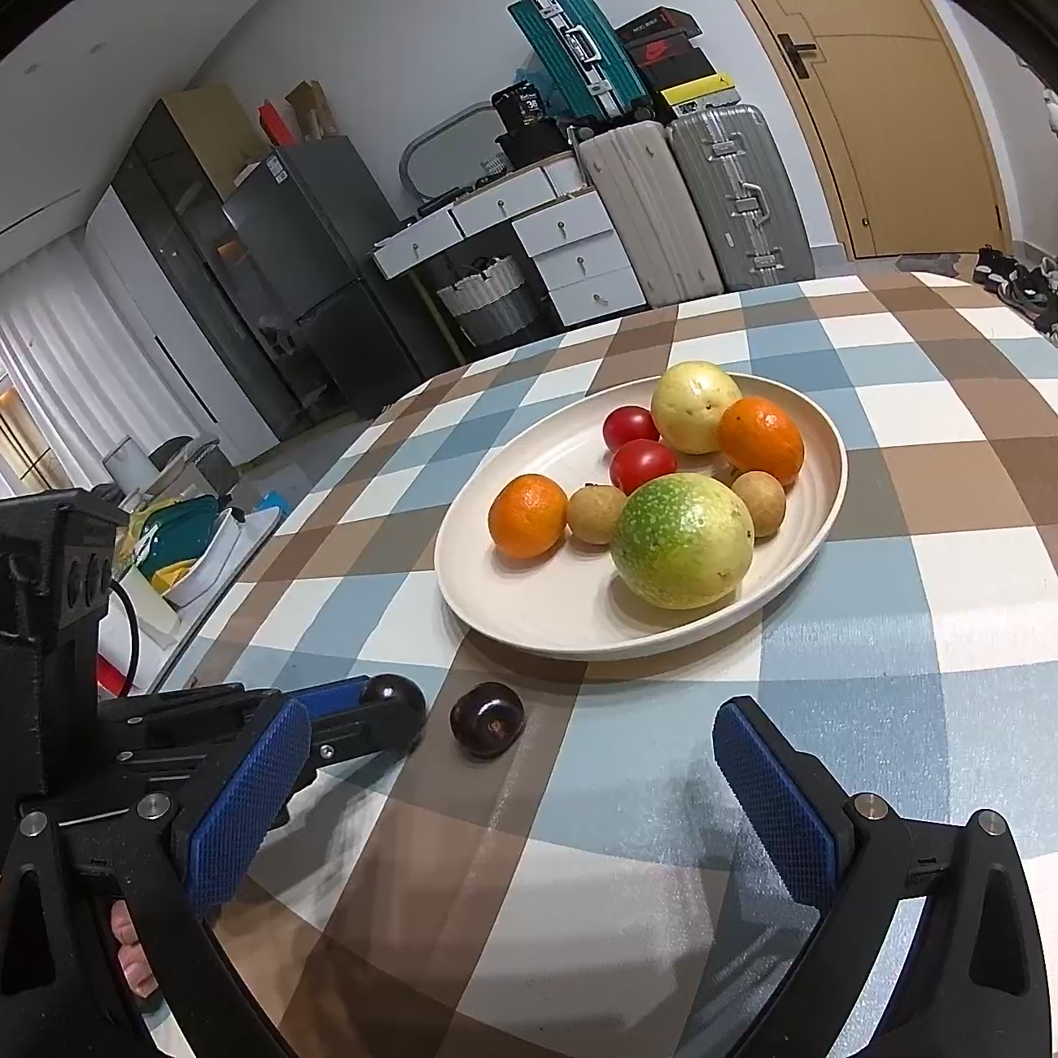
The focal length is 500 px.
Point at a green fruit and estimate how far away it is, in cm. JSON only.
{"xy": [684, 534], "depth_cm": 15.1}
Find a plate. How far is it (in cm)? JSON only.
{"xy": [567, 604], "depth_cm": 21.2}
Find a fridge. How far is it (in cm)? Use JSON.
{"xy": [309, 215], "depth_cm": 161.1}
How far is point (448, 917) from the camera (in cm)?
13.3
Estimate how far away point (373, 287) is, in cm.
186.3
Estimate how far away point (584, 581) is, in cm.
21.8
